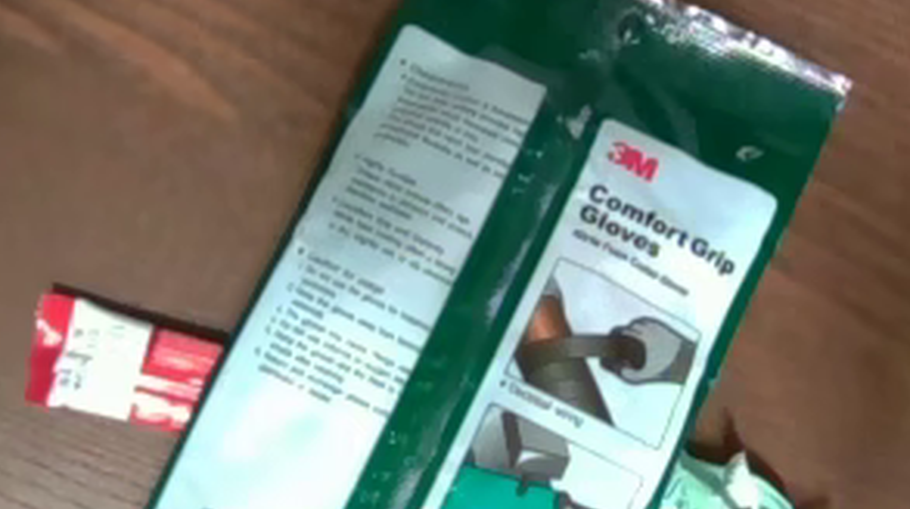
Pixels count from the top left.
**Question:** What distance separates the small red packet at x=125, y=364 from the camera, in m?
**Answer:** 0.304 m

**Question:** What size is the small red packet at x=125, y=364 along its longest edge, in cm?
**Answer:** 5.3 cm

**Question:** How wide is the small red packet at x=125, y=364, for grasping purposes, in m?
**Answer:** 0.032 m

